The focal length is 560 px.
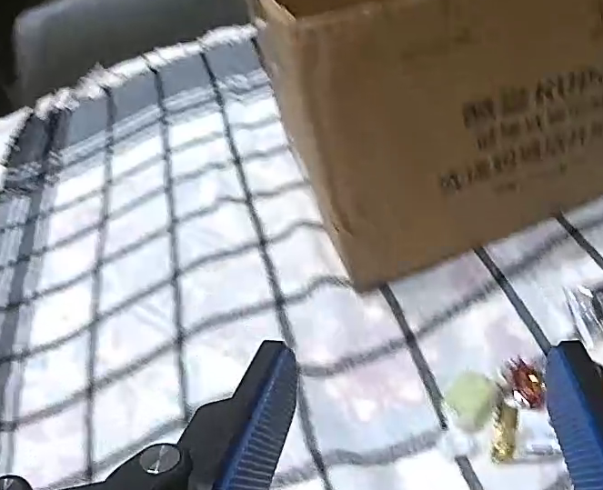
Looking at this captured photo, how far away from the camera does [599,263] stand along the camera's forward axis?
0.868 feet

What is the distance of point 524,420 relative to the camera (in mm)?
211

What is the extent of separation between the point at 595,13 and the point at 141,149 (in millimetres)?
392

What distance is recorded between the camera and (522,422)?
0.690ft

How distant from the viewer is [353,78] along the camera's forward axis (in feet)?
0.695

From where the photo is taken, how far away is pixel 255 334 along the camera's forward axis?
29.7 centimetres

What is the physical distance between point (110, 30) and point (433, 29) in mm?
622

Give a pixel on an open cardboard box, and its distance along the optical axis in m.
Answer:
(491, 84), 0.227 m

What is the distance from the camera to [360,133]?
22.9cm

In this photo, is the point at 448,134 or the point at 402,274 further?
the point at 402,274

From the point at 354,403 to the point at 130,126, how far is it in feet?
1.288

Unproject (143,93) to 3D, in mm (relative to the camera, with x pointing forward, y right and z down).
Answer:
(592, -182, -164)

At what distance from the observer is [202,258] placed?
354 millimetres

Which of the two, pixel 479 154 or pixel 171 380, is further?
pixel 171 380

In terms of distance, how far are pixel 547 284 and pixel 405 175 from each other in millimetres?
96

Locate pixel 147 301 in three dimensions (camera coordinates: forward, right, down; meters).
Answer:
(0.338, -0.096, 0.035)

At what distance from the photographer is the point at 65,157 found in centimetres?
52.5

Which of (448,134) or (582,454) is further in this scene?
(448,134)
